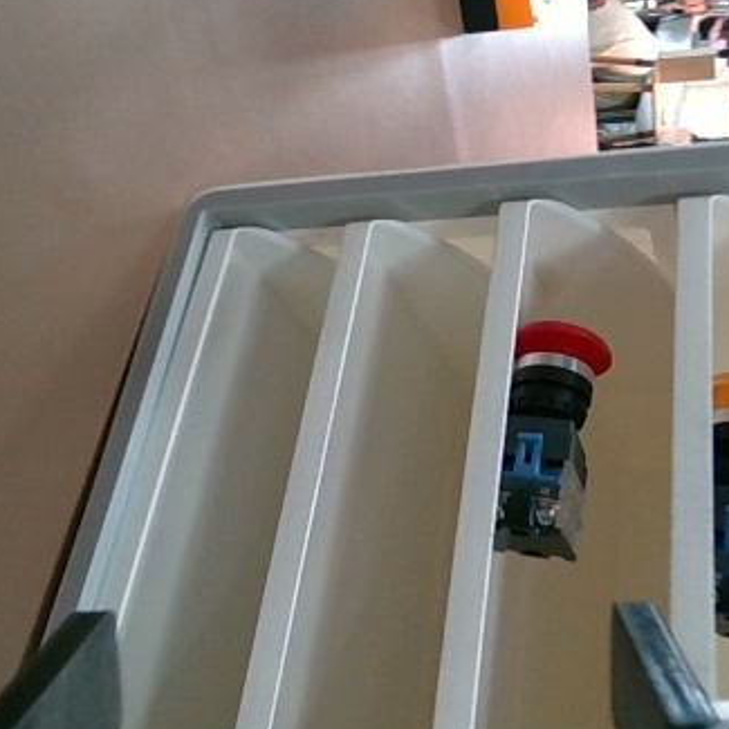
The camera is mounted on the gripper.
Is the red button at <557, 342> leftwards compared to the claw? Yes or no?
No

Depth to the red button at <557, 342>, please.
308 millimetres

how much up/down does the arm need to go, in the gripper frame, to face the red button at <557, 342> straight on
35 millimetres up

